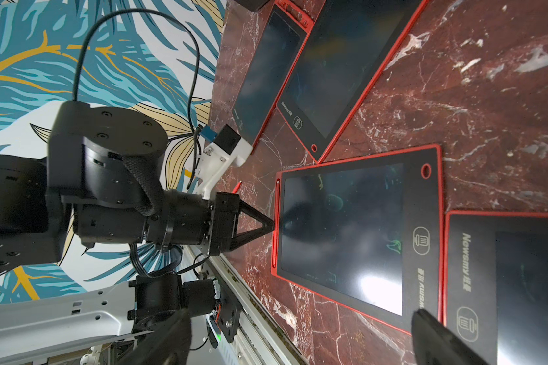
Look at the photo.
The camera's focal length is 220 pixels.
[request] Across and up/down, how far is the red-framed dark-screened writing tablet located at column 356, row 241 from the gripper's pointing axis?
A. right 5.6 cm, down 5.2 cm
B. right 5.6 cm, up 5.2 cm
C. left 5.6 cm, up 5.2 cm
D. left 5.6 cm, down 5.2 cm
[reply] A
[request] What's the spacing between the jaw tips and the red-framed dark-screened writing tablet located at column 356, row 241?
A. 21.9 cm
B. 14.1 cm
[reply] B
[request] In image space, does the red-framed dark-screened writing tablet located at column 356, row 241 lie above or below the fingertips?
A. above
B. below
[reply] A
